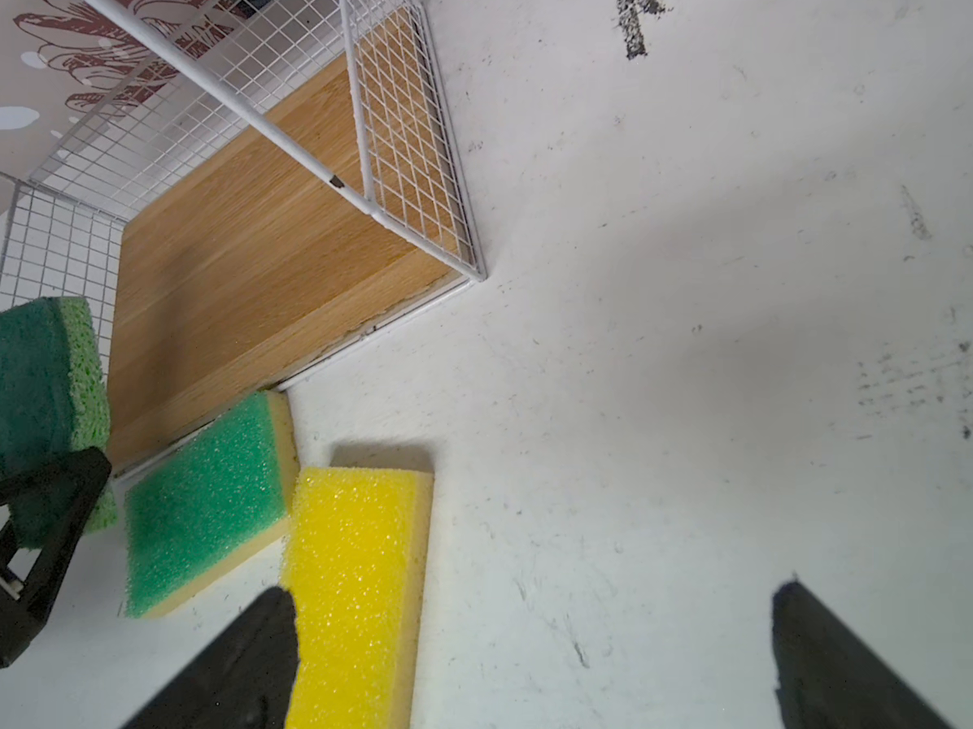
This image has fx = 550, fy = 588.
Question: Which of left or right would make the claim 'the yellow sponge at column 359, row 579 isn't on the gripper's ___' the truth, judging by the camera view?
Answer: right

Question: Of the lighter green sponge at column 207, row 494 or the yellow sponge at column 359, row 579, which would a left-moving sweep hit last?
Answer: the lighter green sponge

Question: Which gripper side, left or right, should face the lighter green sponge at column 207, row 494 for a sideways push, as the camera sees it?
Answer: left

